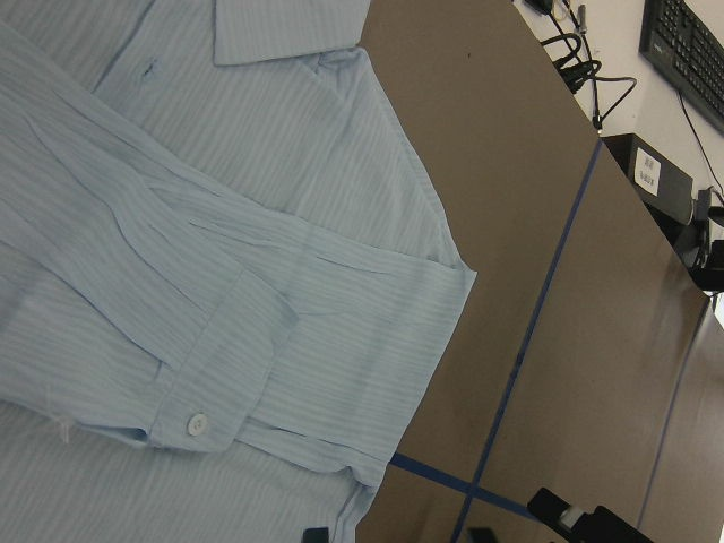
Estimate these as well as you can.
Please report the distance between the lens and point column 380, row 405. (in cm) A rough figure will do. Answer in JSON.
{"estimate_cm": 38}
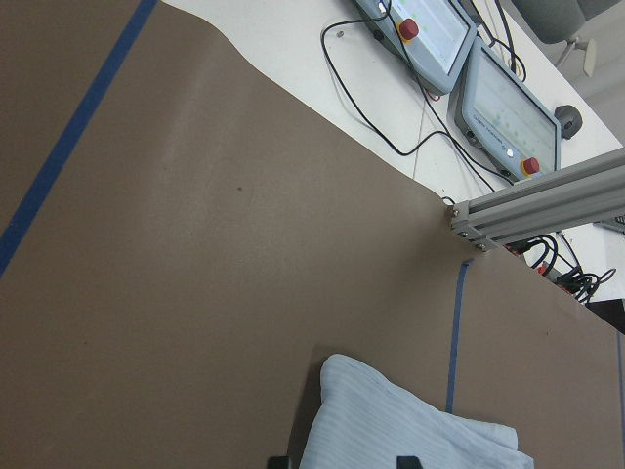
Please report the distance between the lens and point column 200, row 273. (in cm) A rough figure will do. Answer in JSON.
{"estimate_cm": 33}
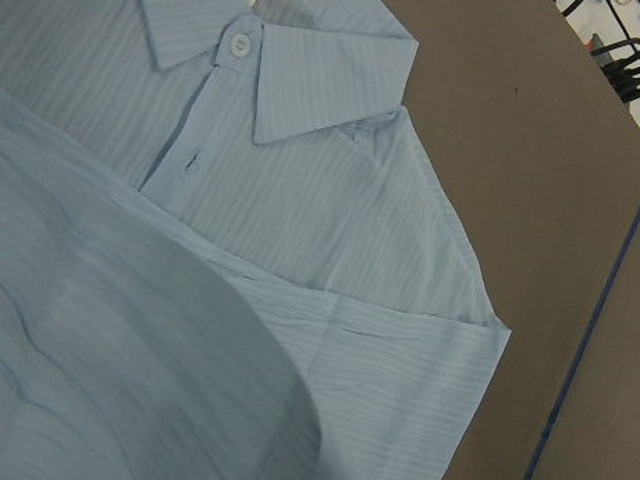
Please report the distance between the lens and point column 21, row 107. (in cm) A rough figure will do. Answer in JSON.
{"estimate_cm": 29}
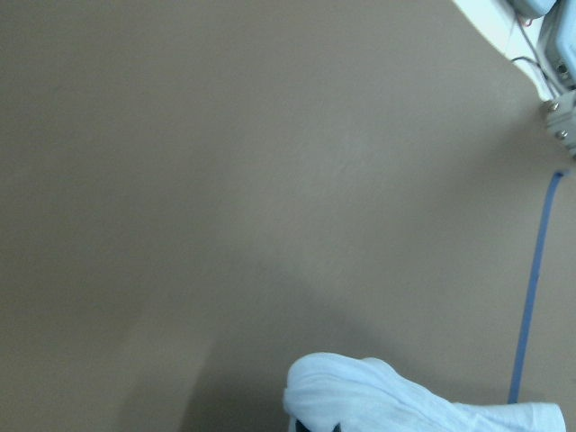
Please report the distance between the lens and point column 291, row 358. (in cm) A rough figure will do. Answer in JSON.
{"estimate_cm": 22}
